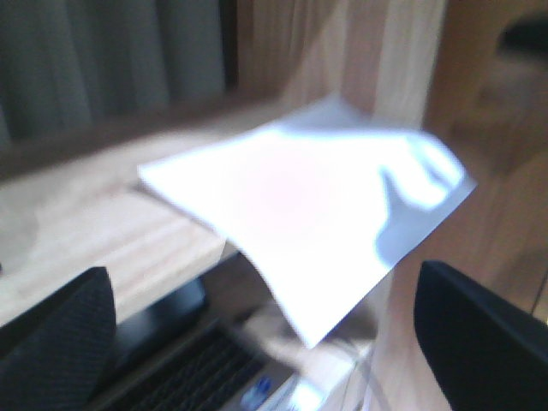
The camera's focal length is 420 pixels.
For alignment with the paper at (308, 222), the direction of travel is right.
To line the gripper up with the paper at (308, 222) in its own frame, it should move 43 mm right and 88 mm down.
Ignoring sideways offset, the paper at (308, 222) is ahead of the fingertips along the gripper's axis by 221 mm.
